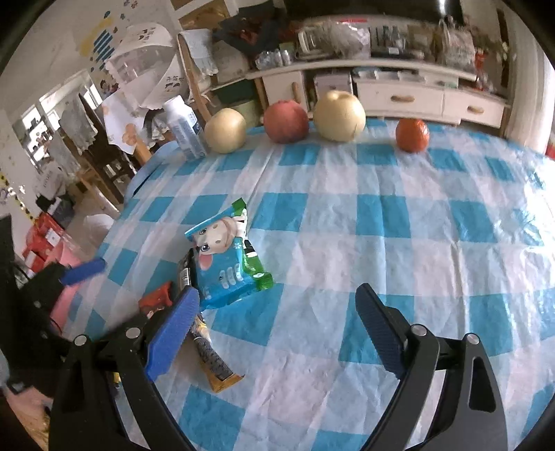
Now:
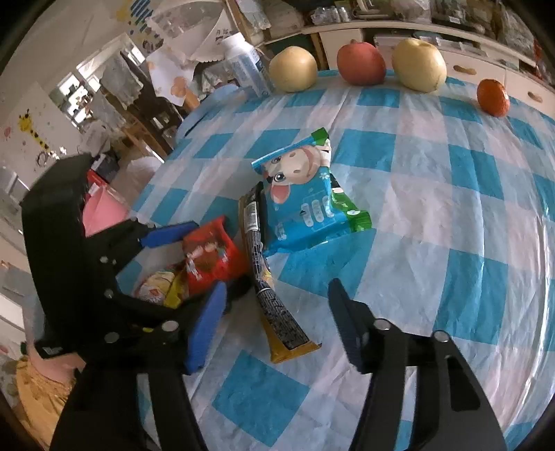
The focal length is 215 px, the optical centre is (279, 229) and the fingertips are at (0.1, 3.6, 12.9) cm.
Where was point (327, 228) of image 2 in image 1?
[240, 288]
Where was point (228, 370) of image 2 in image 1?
[184, 401]
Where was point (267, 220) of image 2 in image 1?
[197, 283]
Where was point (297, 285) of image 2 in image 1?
[225, 332]
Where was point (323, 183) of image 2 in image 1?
[236, 252]
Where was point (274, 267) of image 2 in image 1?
[207, 319]
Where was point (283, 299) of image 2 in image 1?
[213, 344]
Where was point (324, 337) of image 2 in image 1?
[249, 370]
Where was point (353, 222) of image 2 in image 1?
[259, 283]
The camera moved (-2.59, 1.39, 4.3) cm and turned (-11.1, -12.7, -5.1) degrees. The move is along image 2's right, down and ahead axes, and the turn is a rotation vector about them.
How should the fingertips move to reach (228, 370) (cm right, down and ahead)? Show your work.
Match in image 1: (184, 401)
Lens distortion: too large to triangulate
Depth by eye ~ 12.5 cm
Right of the camera ~ -3.6 cm
Down from the camera ~ 10.0 cm
Offset = (right, down, depth) - fingertips = (-3.6, 10.0, 12.5) - (0.1, 3.6, 12.9) = (-3.7, 6.4, -0.4) cm
Between the fingers? no
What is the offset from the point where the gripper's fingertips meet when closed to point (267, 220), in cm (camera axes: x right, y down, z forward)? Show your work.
Match in image 1: (197, 283)
Lens distortion: too large to triangulate
Depth by eye ~ 15.2 cm
Right of the camera = (x - centre x) * depth / focal length = (267 - 279) * 15.2 / 215 = -0.8 cm
Down from the camera = (y - centre y) * depth / focal length = (220 - 229) * 15.2 / 215 = -0.6 cm
Offset = (right, down, depth) - fingertips = (-0.8, -0.6, 15.2) - (0.1, 3.6, 12.9) = (-0.9, -4.2, 2.3) cm
Between the fingers? no
